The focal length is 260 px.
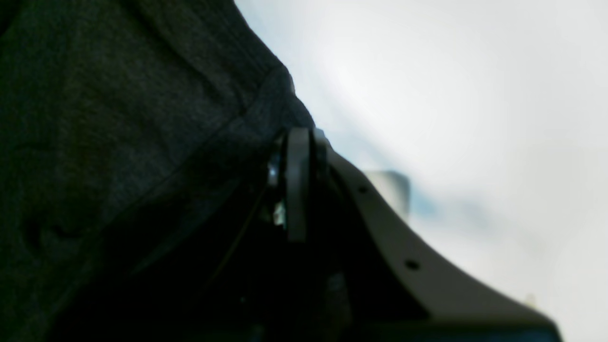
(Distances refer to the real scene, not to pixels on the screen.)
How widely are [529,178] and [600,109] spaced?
0.119 feet

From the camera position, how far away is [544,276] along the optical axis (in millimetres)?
107

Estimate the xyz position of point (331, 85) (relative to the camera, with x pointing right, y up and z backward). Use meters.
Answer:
(0.011, 0.035, -0.106)

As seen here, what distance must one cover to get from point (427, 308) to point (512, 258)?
0.091 meters

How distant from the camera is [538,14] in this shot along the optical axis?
9.6 cm

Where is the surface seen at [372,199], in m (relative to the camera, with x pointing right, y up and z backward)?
(0.020, -0.008, -0.078)

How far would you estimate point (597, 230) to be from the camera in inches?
4.08

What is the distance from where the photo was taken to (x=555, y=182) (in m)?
0.102

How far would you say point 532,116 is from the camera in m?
0.100

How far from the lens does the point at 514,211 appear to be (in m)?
0.105

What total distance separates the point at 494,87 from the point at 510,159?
1.15 inches

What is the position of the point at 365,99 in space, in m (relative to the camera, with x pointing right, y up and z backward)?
(0.024, 0.029, -0.105)

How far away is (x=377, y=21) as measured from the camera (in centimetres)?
10.2

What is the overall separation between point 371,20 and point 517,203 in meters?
0.094

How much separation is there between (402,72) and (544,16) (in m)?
0.055

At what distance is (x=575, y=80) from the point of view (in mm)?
97

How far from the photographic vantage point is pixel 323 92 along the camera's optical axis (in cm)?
10.6

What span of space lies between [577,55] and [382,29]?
7.4cm
